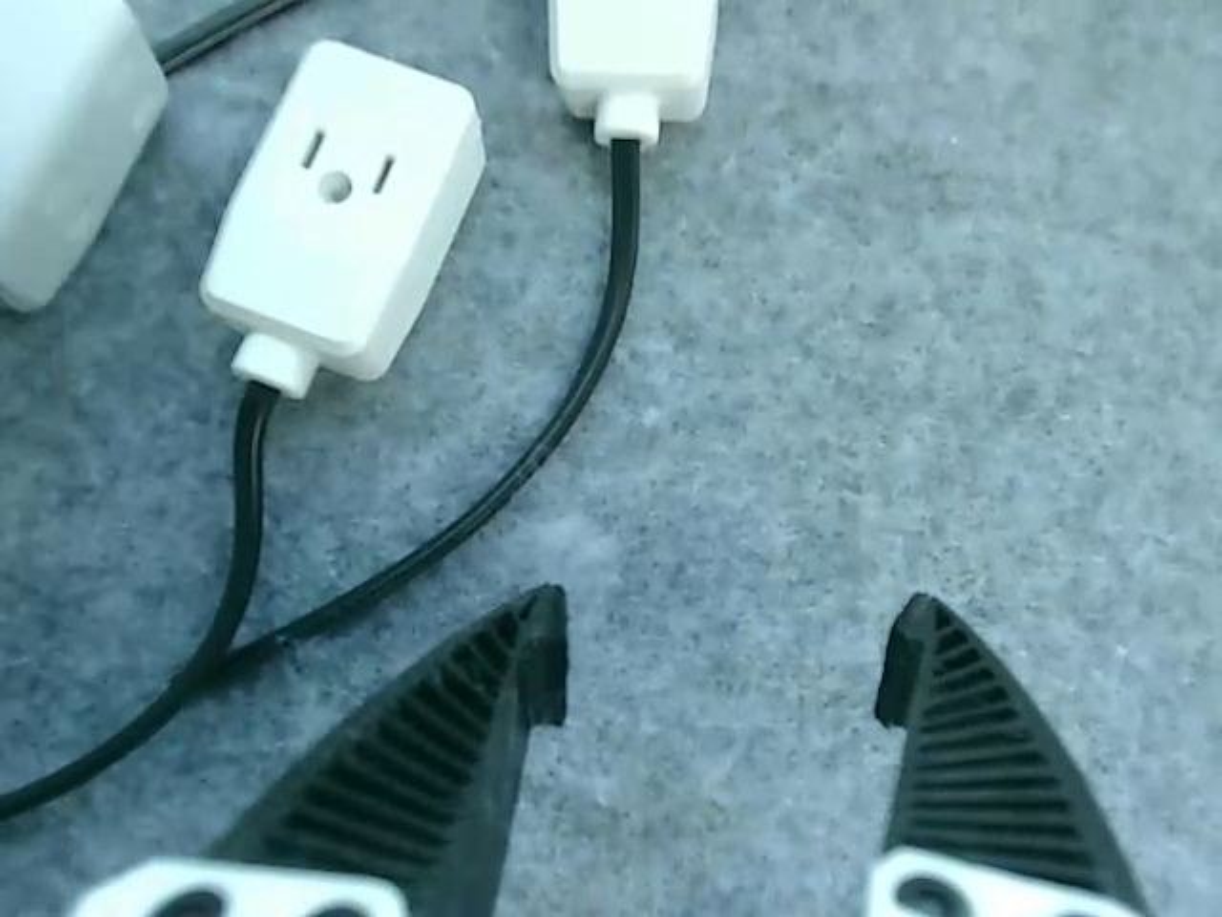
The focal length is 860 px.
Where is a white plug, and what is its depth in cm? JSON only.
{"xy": [354, 191], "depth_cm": 14.2}
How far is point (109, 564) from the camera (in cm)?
14.0
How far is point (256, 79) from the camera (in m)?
0.164
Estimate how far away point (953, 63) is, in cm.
18.0
